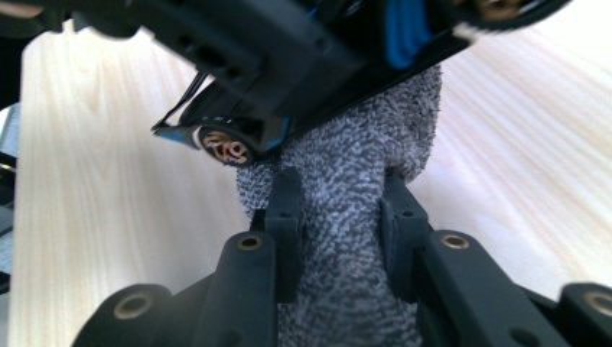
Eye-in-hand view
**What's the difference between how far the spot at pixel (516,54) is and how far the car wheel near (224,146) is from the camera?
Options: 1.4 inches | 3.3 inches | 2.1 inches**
3.3 inches

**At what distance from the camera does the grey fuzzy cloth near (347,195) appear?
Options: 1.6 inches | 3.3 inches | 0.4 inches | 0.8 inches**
3.3 inches

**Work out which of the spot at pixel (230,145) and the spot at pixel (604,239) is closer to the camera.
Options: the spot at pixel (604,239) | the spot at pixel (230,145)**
the spot at pixel (230,145)

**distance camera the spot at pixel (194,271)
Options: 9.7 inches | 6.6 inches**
6.6 inches

